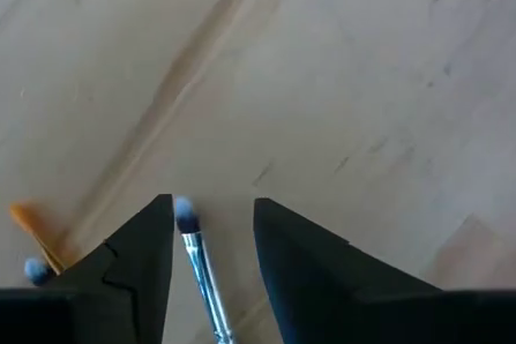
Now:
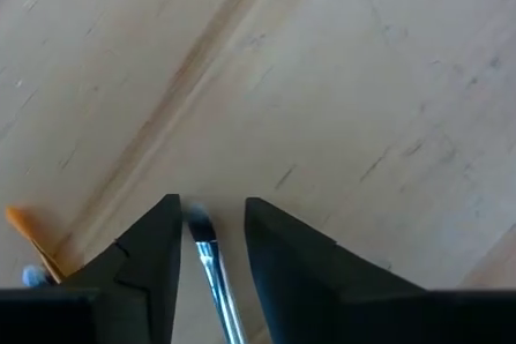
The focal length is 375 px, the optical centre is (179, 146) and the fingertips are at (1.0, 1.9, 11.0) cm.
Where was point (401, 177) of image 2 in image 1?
[367, 172]
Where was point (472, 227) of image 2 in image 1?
[434, 217]
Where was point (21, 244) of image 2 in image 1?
[23, 238]
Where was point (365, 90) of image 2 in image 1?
[335, 94]
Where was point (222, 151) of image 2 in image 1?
[207, 149]
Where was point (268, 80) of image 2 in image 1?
[248, 85]
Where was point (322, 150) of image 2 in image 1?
[298, 148]
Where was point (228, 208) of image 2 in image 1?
[212, 200]
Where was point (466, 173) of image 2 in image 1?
[428, 168]
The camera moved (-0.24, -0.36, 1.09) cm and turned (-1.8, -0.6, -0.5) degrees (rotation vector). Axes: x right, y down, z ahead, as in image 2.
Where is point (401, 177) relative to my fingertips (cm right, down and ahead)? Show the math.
Match in image 1: (367, 172)
Lens distortion: small
Corrected for the turn = (367, 172) rotated by (1.8, 0.6, 0.5) degrees = (371, 162)
Disparity in x = 371 - 401 = -30 px
Pixels from centre = 371 - 179 = 192 px
Depth = (focal length * move right - pixels from centre * move ahead) / disparity = (375 * (-0.24) - 192 * 1.09) / (-30) = (-90 - 209.28) / (-30) = -299.28 / (-30) = 10.0 cm
Right of the camera = (x - centre x) * depth / focal length = (401 - 179) * 10.0 / 375 = 5.9 cm
Down from the camera = (y - centre y) * depth / focal length = (177 - 146) * 10.0 / 375 = 0.8 cm
From the fingertips = (right, down, depth) - fingertips = (5.9, 0.8, 10.0) - (1.0, 1.9, 11.0) = (4.9, -1.1, -1.0) cm
Between the fingers? maybe
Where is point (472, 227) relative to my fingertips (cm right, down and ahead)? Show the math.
Match in image 1: (434, 217)
Lens distortion: small
Corrected for the turn = (434, 217) rotated by (1.8, 0.6, 0.5) degrees = (438, 208)
Disparity in x = 438 - 472 = -34 px
Pixels from centre = 438 - 179 = 259 px
Depth = (focal length * move right - pixels from centre * move ahead) / disparity = (375 * (-0.24) - 259 * 1.09) / (-34) = (-90 - 282.31) / (-34) = -372.31 / (-34) = 11.0 cm
Right of the camera = (x - centre x) * depth / focal length = (472 - 179) * 11.0 / 375 = 8.6 cm
Down from the camera = (y - centre y) * depth / focal length = (227 - 146) * 11.0 / 375 = 2.4 cm
From the fingertips = (right, down, depth) - fingertips = (8.6, 2.4, 11.0) - (1.0, 1.9, 11.0) = (7.6, 0.5, 0.0) cm
Between the fingers? no
